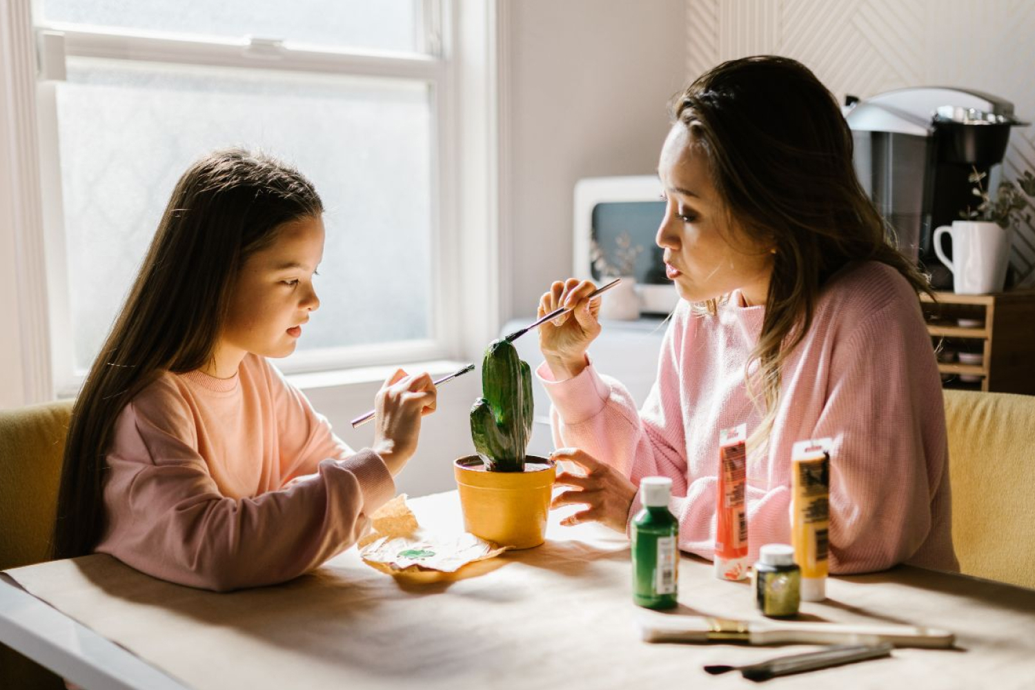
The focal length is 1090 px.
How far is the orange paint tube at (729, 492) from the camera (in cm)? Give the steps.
Opposite edges: (731, 429), (731, 580)
Actual size ≈ 14.8 cm
Size in pixels = 580 − 429 = 151 px
Depth = focal length × actual size / size in pixels = 1090 × 14.8 / 151 = 106.8 cm
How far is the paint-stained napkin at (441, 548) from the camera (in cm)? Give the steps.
Opposite edges: (387, 503), (494, 557)
Actual size ≈ 13.3 cm
Size in pixels = √((494 − 387)² + (557 − 503)²) = 120 px
Depth = focal length × actual size / size in pixels = 1090 × 13.3 / 120 = 120.8 cm
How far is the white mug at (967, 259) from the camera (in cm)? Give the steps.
Opposite edges: (933, 248), (1010, 248)
Actual size ≈ 14.6 cm
Size in pixels = 1010 − 933 = 77 px
Depth = focal length × actual size / size in pixels = 1090 × 14.6 / 77 = 206.7 cm
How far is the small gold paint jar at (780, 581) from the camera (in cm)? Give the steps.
Opposite edges: (777, 544), (777, 618)
Actual size ≈ 6.5 cm
Size in pixels = 618 − 544 = 74 px
Depth = focal length × actual size / size in pixels = 1090 × 6.5 / 74 = 95.7 cm
